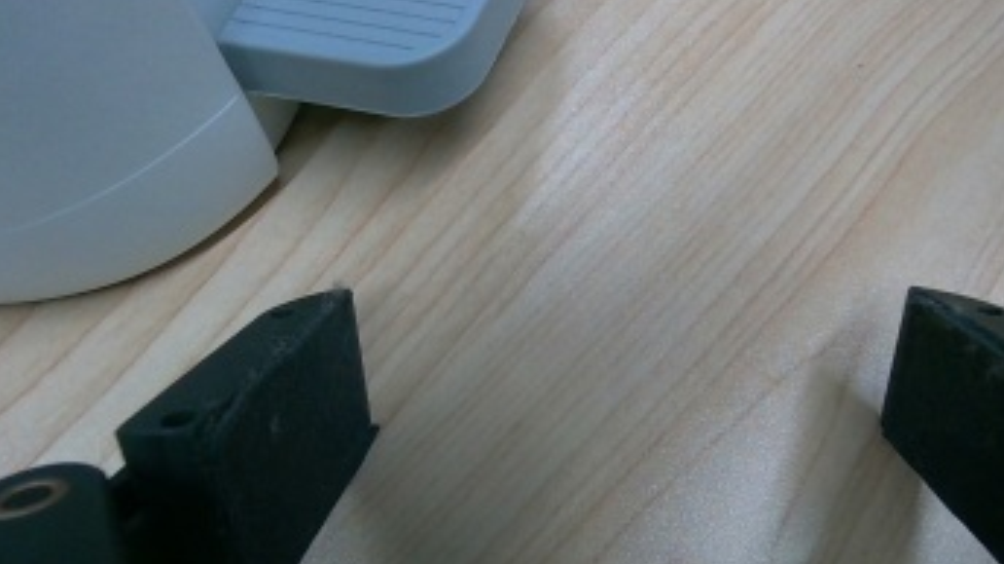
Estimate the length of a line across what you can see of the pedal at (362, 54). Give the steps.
Actual size: about 3.9 cm
Edge pixels: (226, 54), (497, 54)
Apparent size = 497 - 226 = 271 px
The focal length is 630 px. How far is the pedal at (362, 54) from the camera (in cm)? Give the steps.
Distance = focal length * actual size / apparent size = 630 * 3.9 / 271 = 9.1 cm
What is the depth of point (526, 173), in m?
0.119
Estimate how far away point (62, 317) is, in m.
0.106
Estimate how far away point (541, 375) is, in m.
0.102
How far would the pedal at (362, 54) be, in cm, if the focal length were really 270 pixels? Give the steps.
Distance = focal length * actual size / apparent size = 270 * 3.9 / 271 = 3.9 cm
